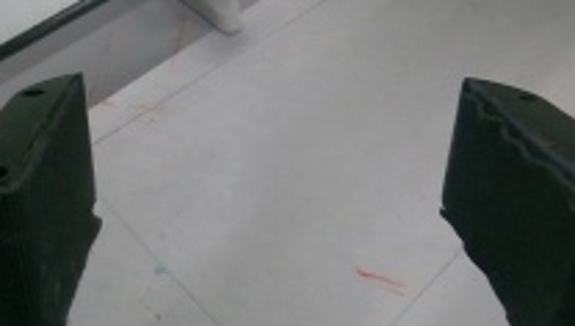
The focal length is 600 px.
Q1. Work out how far point [277, 197] is from the camera's viewpoint. Answer in inches. Return JSON.
A1. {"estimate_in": 6.7}

Q2. how far between point [510, 219] and point [504, 283]
Answer in inches. Return JSON.
A2. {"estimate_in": 0.4}

Q3. Does point [559, 211] or point [164, 291] sit farther from the camera? Return JSON.
A3. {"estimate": "point [164, 291]"}

